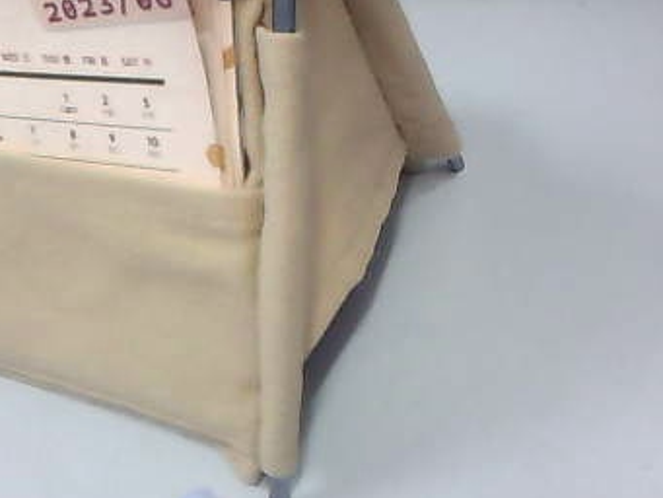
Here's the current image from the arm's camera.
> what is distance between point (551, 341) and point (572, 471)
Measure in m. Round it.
It comes to 0.04m.
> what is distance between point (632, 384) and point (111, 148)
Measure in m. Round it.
It comes to 0.15m.
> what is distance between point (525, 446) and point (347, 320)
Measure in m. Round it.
It comes to 0.06m.
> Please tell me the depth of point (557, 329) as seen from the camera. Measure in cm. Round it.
Around 25cm.
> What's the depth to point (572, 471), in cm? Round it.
Looks like 23cm.
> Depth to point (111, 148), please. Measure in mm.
The depth is 218mm.
